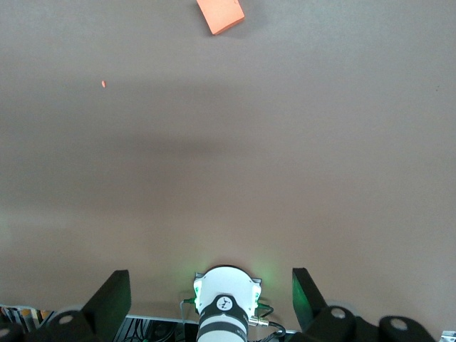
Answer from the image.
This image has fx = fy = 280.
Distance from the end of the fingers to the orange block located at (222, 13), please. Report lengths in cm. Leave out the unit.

44.2

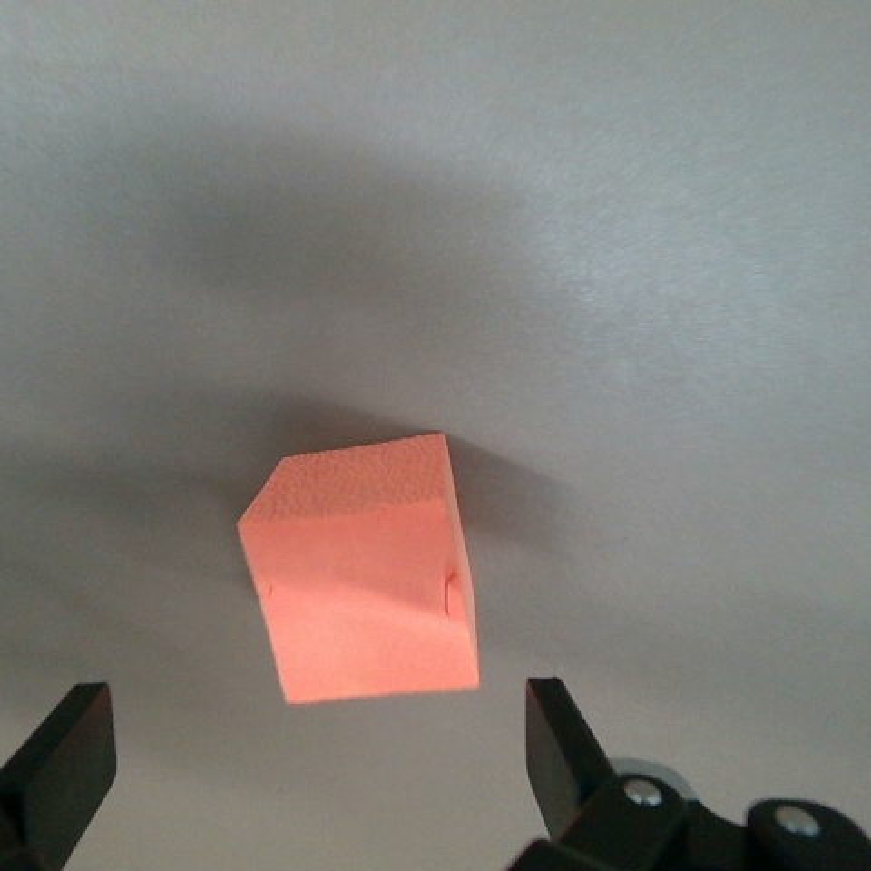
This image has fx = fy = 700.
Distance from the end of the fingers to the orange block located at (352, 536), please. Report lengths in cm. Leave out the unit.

4.3

